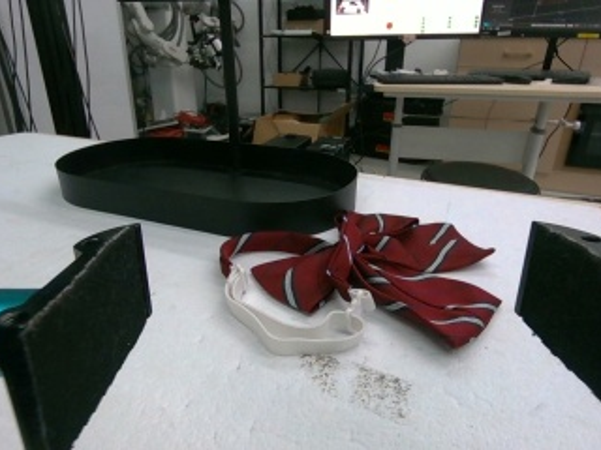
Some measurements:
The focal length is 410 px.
The z-distance from the camera to pixel x=218, y=419 is 16 cm.
Comparing pixel x=545, y=59 and pixel x=98, y=98, the smaller distance from the camera belongs to pixel x=545, y=59.
Given pixel x=258, y=396 and pixel x=457, y=254, the farther one from the lens is pixel x=457, y=254.
From pixel x=98, y=98 to pixel x=534, y=411 it is 256 cm.
The estimated distance from pixel x=457, y=254 to pixel x=175, y=130 is 290 cm.
Pixel x=218, y=419 lies at a distance from pixel x=545, y=59 of about 200 cm.
From the viewpoint of this photo, pixel x=175, y=130 is 290 cm away.
Pixel x=534, y=411 sits 16 cm from the camera.
